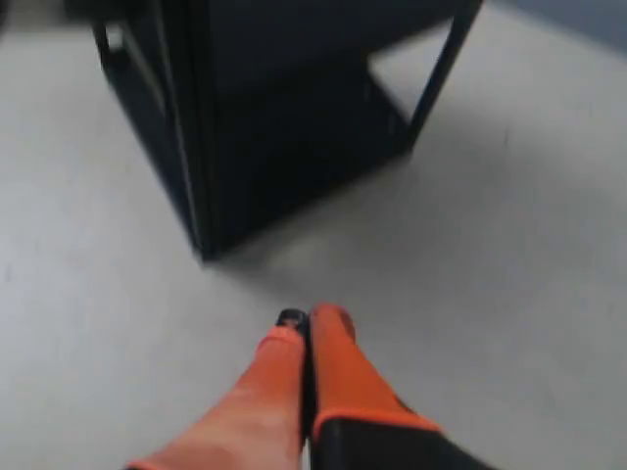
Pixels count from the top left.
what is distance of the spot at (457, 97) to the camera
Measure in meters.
0.544 meters.
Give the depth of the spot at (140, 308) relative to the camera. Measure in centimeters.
39.4 centimeters.
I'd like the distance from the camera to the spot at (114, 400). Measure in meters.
0.360 meters.
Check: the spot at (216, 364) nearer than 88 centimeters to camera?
Yes.
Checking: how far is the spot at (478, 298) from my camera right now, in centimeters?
43.3 centimeters.
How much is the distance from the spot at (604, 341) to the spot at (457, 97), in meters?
0.286 meters.
